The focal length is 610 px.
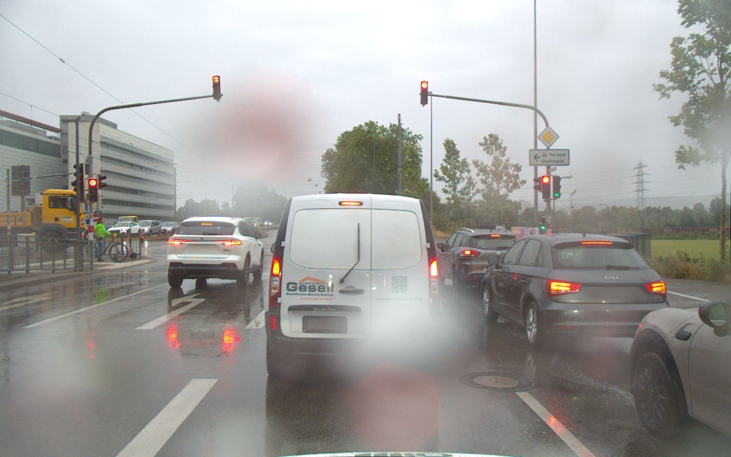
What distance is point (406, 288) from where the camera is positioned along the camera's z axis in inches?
228

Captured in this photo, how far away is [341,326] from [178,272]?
9309 millimetres

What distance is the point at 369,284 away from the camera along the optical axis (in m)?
5.75

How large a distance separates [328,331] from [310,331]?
0.17 m

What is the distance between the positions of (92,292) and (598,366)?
20.2 meters

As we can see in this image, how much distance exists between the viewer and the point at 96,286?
2283 cm

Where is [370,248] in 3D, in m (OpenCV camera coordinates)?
(-0.01, 0.21, 5.75)

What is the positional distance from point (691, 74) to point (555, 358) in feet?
43.0

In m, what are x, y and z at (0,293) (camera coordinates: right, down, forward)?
(-8.11, 1.42, 13.44)

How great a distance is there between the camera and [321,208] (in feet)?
19.1

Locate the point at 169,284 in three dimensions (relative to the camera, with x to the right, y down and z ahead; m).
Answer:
(-4.56, 1.29, 13.91)

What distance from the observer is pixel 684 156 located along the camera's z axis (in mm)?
17781

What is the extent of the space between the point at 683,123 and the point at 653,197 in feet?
14.8

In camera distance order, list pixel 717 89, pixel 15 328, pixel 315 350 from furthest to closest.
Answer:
1. pixel 717 89
2. pixel 15 328
3. pixel 315 350

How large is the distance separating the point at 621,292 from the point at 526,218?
16.5m

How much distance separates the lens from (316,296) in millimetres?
5731

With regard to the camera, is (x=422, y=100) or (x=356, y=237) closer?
(x=356, y=237)

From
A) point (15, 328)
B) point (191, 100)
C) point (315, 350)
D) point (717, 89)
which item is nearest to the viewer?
point (315, 350)

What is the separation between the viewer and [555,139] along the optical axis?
23216mm

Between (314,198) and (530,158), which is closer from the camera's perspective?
(314,198)

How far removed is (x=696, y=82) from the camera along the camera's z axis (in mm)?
17046

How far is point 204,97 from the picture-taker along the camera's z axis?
22773 mm

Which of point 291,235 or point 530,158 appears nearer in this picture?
point 291,235
